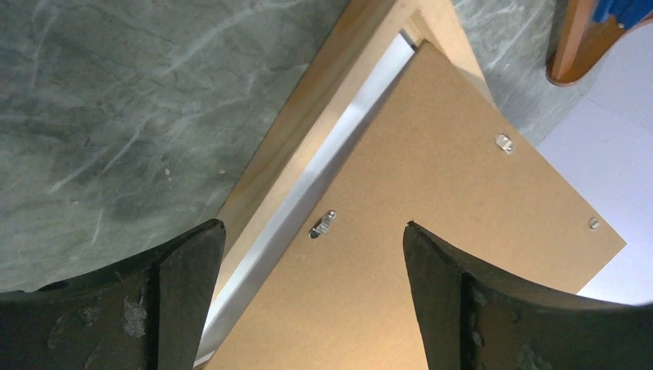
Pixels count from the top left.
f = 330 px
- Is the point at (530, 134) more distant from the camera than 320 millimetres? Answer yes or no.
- yes
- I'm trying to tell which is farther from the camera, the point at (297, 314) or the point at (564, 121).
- the point at (564, 121)
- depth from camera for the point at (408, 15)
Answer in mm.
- 140 millimetres
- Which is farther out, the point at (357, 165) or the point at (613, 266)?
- the point at (613, 266)
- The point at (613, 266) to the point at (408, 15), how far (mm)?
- 907 millimetres
